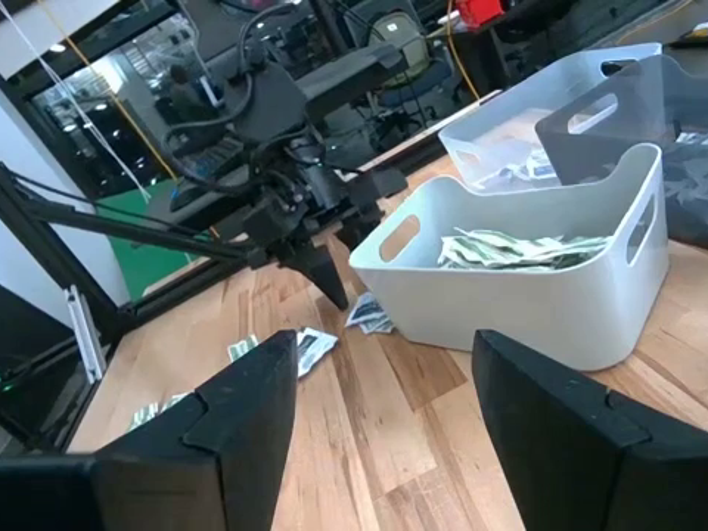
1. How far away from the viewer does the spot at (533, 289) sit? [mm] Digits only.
259
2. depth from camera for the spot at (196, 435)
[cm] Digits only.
6.0
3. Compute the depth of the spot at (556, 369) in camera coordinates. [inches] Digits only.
3.2
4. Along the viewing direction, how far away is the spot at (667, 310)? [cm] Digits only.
29.7
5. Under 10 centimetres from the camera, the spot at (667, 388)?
No.
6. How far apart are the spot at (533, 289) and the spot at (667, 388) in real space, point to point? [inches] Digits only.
3.5
